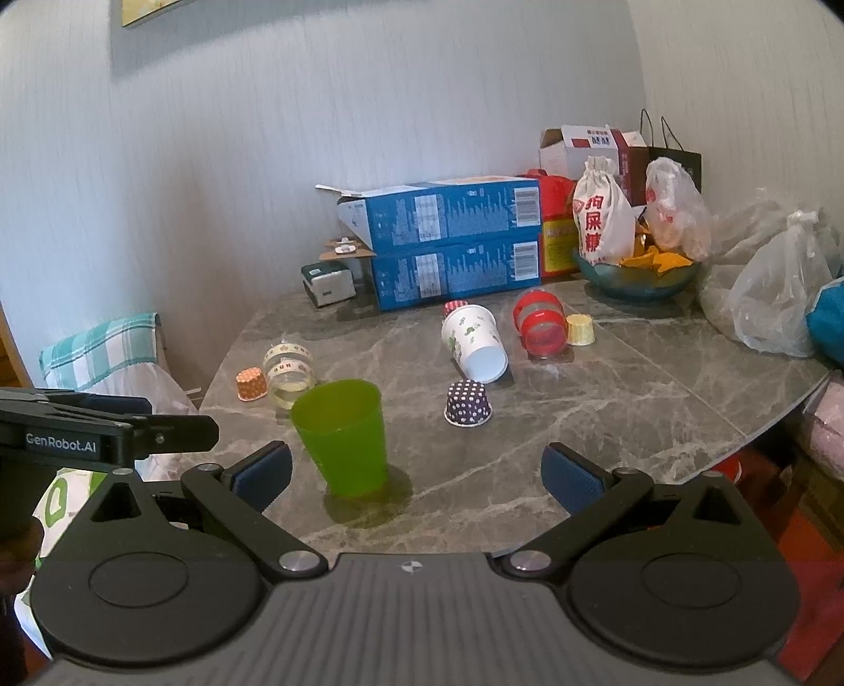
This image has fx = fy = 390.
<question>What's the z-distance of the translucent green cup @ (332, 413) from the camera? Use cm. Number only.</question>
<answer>31.5</answer>
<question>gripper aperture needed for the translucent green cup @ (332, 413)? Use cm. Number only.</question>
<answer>6.2</answer>
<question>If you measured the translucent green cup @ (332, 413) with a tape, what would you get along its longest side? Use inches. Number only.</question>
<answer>3.9</answer>
